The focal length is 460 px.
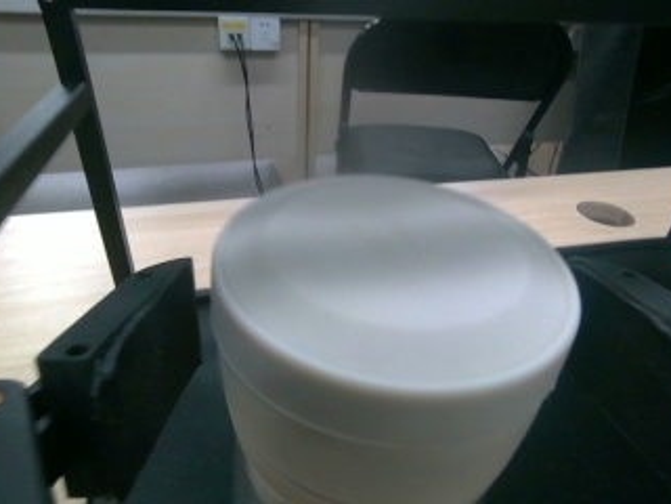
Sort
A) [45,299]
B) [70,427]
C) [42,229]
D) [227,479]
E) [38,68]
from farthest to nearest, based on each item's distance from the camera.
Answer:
[38,68] → [42,229] → [45,299] → [227,479] → [70,427]

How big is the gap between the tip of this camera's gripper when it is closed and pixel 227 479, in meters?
0.158

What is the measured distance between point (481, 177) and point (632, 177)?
52.0cm

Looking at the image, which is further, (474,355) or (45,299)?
(45,299)

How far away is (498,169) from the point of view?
3.893 feet

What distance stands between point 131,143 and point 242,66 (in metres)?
0.430

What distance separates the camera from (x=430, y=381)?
0.066 metres

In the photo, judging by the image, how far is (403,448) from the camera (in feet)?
0.229

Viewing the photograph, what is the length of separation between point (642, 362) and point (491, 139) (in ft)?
6.099

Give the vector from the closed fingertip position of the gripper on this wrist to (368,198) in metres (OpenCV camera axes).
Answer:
(-0.001, -0.022, 0.004)

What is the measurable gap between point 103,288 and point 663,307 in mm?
369

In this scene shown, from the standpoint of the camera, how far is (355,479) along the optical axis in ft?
0.247

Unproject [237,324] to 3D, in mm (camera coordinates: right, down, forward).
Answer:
(-16, 12, 75)

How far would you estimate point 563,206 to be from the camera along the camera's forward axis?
0.520 metres

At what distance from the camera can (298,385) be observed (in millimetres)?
69

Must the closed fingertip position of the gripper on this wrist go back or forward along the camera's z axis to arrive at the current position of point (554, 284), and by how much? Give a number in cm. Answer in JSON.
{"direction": "back", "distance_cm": 2.6}

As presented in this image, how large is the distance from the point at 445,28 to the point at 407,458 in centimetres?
100.5

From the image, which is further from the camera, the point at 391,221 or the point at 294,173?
the point at 294,173

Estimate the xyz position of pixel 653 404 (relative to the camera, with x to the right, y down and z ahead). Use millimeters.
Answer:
(53, 26, 76)

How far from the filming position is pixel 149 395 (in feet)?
0.253

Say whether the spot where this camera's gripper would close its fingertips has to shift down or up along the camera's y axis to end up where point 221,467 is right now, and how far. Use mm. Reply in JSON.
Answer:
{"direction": "down", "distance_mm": 98}

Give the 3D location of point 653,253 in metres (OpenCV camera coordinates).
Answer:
(0.289, 0.001, 0.413)

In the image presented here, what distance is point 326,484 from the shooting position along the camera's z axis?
0.256 feet

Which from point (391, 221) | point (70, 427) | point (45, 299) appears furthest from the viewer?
point (45, 299)

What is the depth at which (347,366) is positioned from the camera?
67mm

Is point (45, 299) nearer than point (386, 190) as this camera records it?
No

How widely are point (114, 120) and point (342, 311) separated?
1.546 metres
